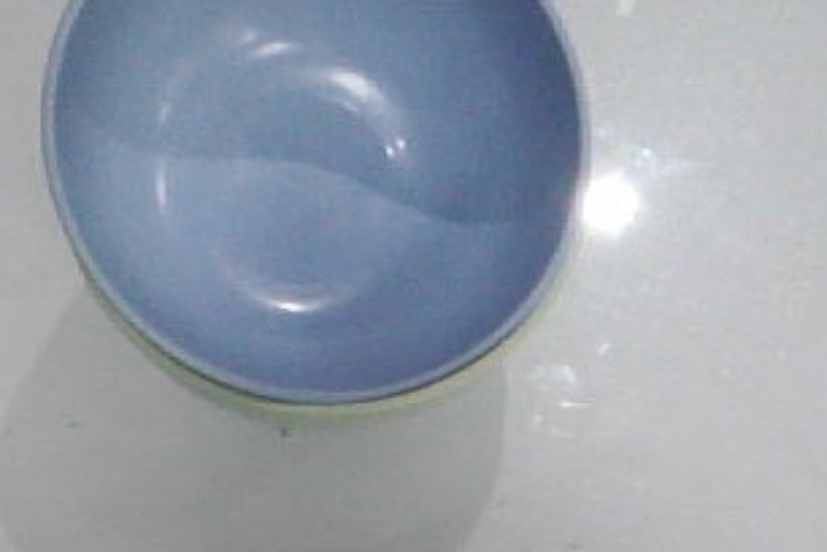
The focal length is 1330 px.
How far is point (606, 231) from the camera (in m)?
0.406
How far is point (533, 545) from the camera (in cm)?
37.0
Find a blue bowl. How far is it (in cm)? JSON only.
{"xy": [314, 106], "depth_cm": 38.6}
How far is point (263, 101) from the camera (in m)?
0.383
